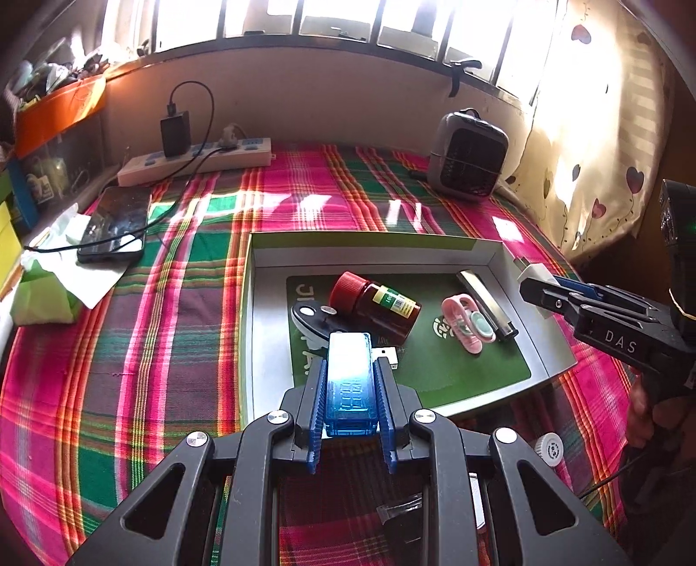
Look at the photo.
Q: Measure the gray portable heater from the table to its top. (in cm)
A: Its top is 12.7 cm up.
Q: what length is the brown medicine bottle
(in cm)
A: That's around 5.7 cm.
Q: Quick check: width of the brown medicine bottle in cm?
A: I'd estimate 2.7 cm.
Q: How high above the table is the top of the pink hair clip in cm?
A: Its top is 2.5 cm up.
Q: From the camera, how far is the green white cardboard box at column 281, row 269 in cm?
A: Maybe 21.3 cm.
